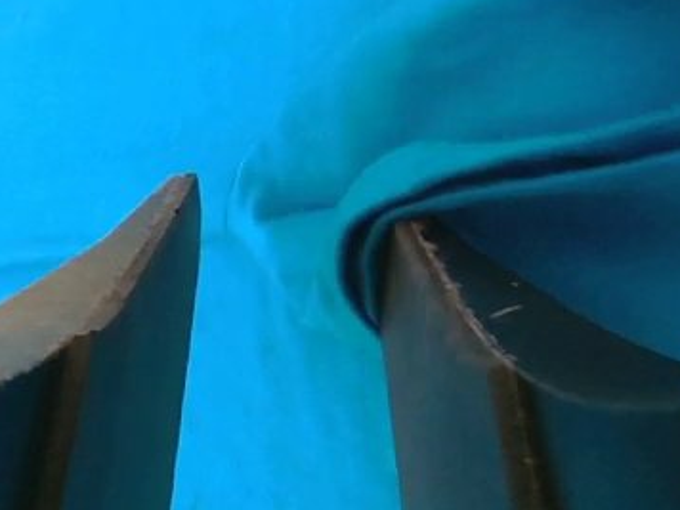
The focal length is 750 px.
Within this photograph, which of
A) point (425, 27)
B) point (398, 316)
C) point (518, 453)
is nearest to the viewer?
point (518, 453)

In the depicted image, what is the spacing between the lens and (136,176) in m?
0.242

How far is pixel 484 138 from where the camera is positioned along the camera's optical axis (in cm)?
16.0

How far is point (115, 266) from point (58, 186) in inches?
7.56

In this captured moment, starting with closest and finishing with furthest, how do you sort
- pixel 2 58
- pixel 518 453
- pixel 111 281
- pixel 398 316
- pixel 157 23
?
pixel 518 453
pixel 111 281
pixel 398 316
pixel 157 23
pixel 2 58

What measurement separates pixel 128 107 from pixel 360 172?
10.8 cm

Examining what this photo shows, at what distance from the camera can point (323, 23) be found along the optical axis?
19.6 centimetres

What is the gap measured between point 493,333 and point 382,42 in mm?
109

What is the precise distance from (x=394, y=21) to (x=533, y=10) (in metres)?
0.034

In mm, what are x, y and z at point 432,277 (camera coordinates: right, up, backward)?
(13, -3, -105)

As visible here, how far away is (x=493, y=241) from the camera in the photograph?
152 millimetres

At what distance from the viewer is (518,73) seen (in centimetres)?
15.6

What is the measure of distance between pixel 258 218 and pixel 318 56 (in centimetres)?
4.6

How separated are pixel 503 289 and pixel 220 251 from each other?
0.127m

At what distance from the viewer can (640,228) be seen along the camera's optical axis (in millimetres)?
139

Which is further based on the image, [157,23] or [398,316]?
[157,23]

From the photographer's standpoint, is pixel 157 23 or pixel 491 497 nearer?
pixel 491 497

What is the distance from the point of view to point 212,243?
21.5 centimetres

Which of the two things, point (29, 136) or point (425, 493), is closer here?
point (425, 493)

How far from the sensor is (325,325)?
18.8 cm

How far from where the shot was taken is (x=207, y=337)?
0.217 metres

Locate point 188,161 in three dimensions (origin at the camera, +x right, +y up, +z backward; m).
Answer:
(-0.047, 0.029, -0.226)

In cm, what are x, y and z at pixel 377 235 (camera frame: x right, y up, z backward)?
(0.7, 0.4, -13.8)
